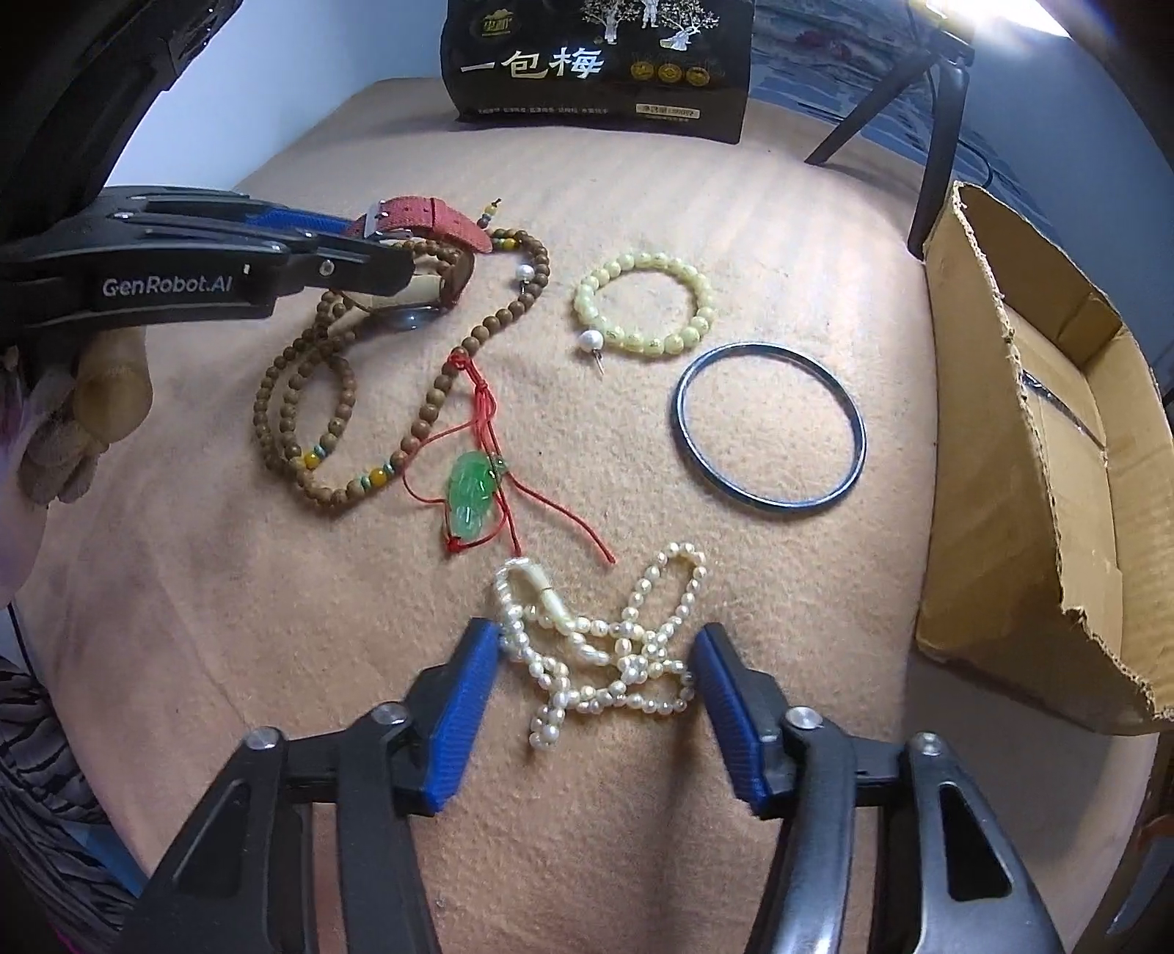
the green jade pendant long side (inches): 1.1
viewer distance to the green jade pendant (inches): 5.5
